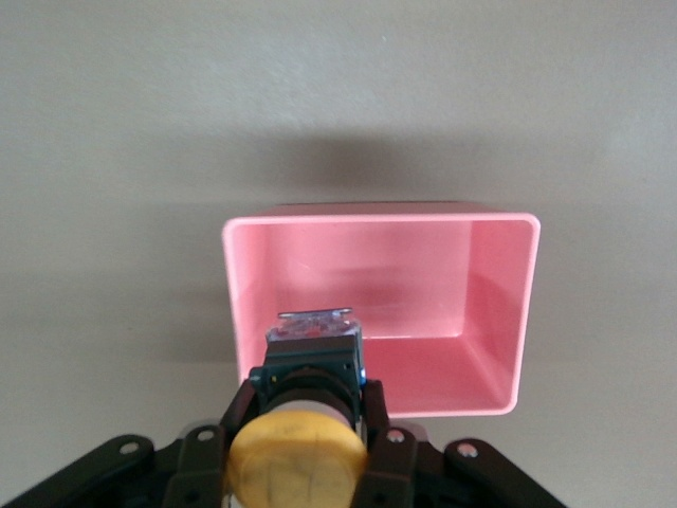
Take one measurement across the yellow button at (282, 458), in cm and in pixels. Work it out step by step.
Actual span ≈ 3.7 cm
Opposite edges: (229, 458), (367, 458)
Span in pixels = 367 − 229 = 138 px
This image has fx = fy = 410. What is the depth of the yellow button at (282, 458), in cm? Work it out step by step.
Depth = focal length × actual span / span in pixels = 410 × 3.7 / 138 = 11.0 cm
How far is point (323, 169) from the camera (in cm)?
24.9
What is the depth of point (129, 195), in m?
0.250
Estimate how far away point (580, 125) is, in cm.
24.4
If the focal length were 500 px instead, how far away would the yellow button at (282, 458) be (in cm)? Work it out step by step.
Depth = focal length × actual span / span in pixels = 500 × 3.7 / 138 = 13.4 cm
